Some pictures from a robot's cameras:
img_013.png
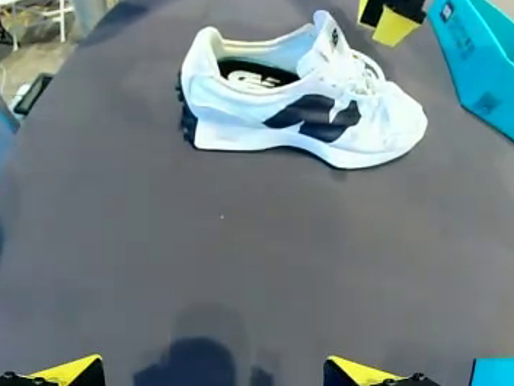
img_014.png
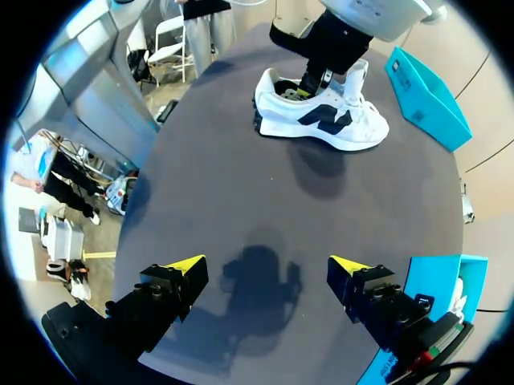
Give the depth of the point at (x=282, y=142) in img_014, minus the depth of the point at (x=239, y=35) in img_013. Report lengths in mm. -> -111 mm.
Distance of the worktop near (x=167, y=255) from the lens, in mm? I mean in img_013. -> 277 mm.
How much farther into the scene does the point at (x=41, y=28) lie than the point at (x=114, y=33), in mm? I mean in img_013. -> 1181 mm.
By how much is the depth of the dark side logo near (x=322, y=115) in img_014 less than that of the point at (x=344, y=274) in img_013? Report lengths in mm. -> 44 mm.
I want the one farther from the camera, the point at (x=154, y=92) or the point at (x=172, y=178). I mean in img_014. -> The point at (x=154, y=92).
